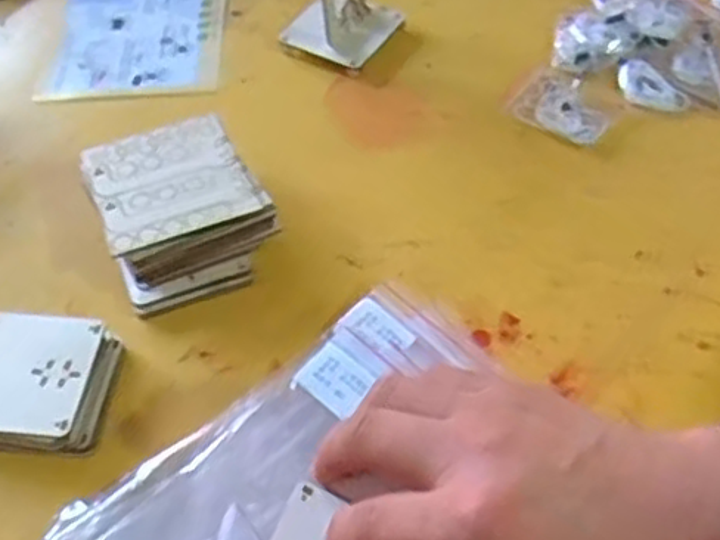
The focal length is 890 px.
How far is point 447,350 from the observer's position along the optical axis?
1.614 feet

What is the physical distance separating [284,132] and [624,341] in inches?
10.81

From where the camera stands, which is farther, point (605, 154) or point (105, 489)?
point (605, 154)

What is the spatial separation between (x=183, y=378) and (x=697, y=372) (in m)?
0.285

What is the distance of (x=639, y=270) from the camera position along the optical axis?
0.536 metres

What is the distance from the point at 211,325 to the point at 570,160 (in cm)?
25.8

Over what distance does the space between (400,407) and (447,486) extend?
4.4 centimetres

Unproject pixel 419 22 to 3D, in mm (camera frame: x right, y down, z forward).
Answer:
(47, -196, 704)

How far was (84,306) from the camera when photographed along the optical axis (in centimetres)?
53.5

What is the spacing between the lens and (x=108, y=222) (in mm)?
513

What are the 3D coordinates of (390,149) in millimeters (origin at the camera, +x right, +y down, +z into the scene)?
(21, -83, 614)

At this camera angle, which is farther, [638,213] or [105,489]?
[638,213]

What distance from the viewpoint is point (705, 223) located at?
557 millimetres

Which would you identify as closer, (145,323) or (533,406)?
(533,406)

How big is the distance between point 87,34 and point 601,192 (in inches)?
16.61

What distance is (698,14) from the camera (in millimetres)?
678

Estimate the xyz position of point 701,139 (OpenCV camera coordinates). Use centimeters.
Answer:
(23.1, -8.8, 60.7)

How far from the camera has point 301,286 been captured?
53.8cm

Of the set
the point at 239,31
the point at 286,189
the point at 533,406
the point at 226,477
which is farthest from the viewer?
the point at 239,31

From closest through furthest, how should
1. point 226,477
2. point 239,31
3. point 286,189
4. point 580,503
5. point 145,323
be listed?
1. point 580,503
2. point 226,477
3. point 145,323
4. point 286,189
5. point 239,31

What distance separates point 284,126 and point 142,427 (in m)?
0.248

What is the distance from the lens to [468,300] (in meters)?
0.523

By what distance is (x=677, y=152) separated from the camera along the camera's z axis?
597 millimetres
